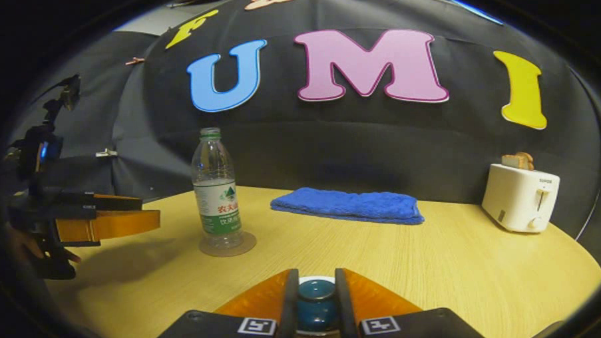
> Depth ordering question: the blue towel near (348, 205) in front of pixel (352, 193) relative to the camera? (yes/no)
Yes.
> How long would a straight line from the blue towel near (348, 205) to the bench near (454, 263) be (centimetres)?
~28.8 centimetres.
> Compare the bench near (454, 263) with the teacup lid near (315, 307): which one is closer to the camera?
The teacup lid.
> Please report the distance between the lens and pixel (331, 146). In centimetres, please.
~60.6 centimetres.
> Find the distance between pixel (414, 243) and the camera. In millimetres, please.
~301 millimetres.
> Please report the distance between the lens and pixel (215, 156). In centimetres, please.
~28.2 centimetres.
